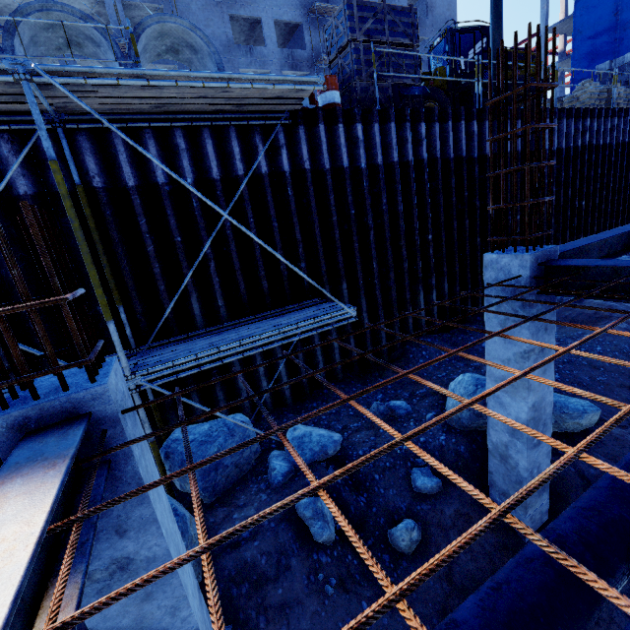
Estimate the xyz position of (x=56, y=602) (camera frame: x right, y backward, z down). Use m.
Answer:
(-0.83, -1.01, 0.92)

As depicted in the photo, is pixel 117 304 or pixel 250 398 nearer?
pixel 250 398

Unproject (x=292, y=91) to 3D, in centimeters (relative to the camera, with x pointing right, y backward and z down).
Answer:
(-39, -548, -390)

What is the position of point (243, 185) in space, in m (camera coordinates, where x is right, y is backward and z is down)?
(-1.43, -6.32, -2.60)

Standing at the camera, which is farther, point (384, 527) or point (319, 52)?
point (319, 52)

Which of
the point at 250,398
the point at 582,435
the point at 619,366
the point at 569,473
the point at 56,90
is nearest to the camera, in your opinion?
the point at 250,398

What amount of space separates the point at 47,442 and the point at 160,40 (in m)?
7.87

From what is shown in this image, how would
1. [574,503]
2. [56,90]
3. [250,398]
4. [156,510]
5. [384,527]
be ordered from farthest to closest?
1. [384,527]
2. [56,90]
3. [574,503]
4. [156,510]
5. [250,398]

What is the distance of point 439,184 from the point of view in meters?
8.70

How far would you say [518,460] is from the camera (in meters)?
4.64

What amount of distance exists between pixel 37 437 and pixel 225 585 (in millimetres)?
3559

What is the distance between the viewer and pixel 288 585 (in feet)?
13.7

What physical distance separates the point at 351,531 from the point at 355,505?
481 cm

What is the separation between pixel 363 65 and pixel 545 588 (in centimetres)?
1030

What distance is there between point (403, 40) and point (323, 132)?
4.26 m

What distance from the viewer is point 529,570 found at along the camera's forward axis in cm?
309

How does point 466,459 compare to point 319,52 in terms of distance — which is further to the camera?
point 319,52

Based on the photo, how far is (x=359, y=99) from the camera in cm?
805

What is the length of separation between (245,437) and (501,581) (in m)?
3.97

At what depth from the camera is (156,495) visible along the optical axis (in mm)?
2443

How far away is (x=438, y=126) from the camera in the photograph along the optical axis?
835cm

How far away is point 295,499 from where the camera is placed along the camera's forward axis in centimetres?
120

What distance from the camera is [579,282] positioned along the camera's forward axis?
3.63m
